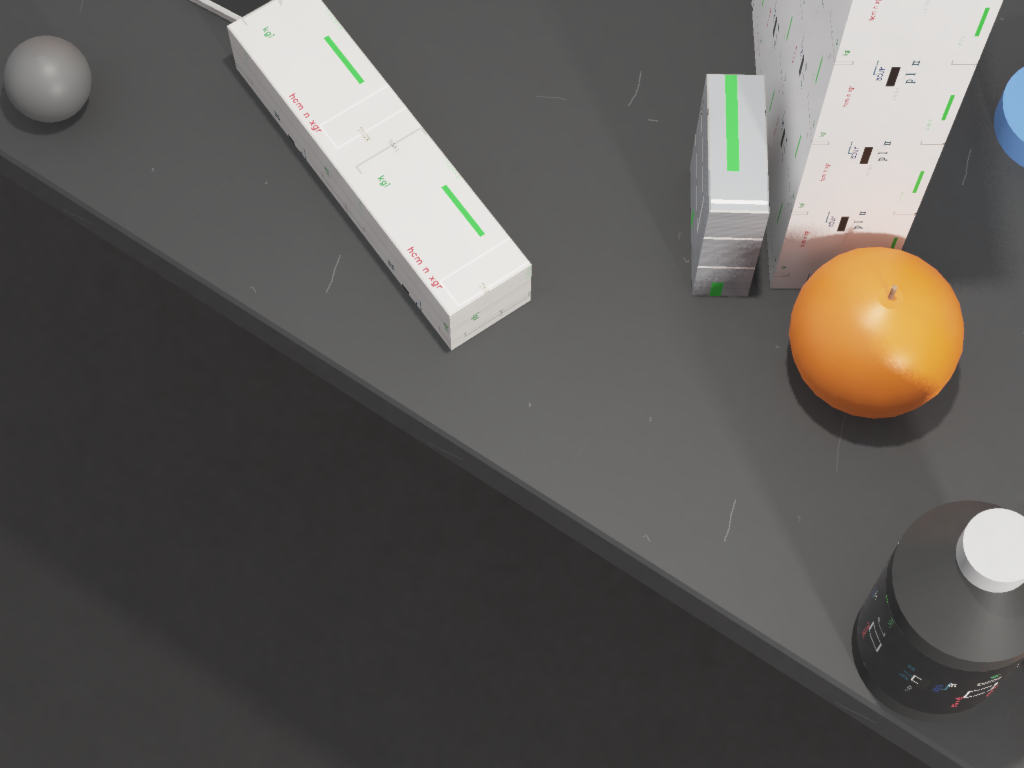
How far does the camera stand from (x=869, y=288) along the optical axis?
2.867 feet

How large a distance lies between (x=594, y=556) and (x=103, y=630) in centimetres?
39.3

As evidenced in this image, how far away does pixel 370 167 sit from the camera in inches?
36.79

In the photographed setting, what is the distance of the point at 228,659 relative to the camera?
60.27 inches

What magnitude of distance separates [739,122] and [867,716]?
0.907 feet

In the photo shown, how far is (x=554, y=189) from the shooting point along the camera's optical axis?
0.976 m

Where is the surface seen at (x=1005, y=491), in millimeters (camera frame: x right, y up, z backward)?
(231, -50, -913)

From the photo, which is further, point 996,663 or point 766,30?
point 766,30

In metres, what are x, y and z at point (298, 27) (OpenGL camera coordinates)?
(-0.106, 0.176, -0.966)

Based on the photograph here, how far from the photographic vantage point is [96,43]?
1.008 metres

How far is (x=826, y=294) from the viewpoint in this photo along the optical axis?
88.2cm

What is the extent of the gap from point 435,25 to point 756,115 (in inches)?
8.02

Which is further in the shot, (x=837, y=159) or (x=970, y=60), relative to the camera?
(x=837, y=159)

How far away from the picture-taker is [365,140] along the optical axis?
3.085ft

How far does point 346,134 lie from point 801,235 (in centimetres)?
22.3

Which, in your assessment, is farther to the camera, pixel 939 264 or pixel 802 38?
pixel 939 264

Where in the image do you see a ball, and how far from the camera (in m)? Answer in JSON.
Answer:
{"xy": [47, 78], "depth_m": 0.954}

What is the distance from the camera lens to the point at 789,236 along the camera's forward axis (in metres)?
0.904
